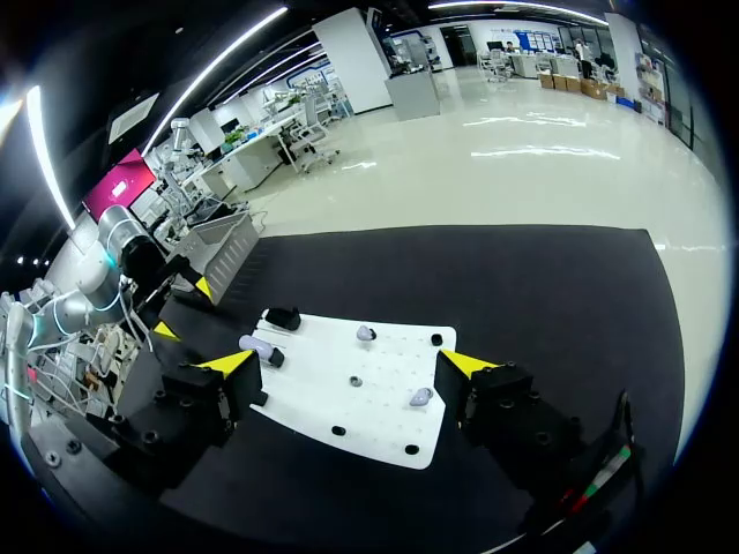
Operator: How far into the scene is the point at 251,428, counting from the camera? (in meters) Digits only.
Robot: 0.25
Operator: For this image, determine the depth of the point at 380,402. (in meters) Digits only.
Robot: 0.23
Operator: the point at 471,75 further from lens than the point at 234,161
Yes or no?
Robot: yes
Operator: From where the camera stands, is the point at 233,149 or the point at 390,147 closer?
Robot: point at 390,147
Operator: What's the depth of the point at 536,239 in this frame? (in meters) Digits only.
Robot: 0.28
